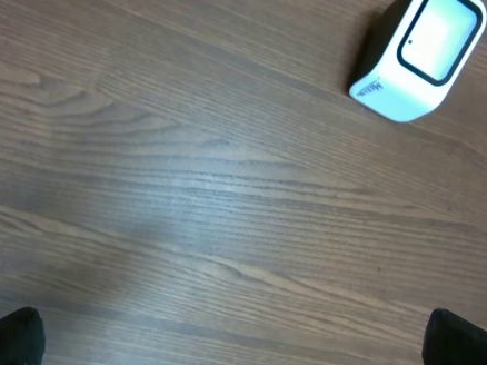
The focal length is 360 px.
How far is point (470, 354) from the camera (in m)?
0.074
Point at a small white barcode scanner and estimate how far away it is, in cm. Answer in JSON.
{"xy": [426, 32], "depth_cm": 36.3}
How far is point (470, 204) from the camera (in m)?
0.478
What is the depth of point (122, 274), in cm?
34.7
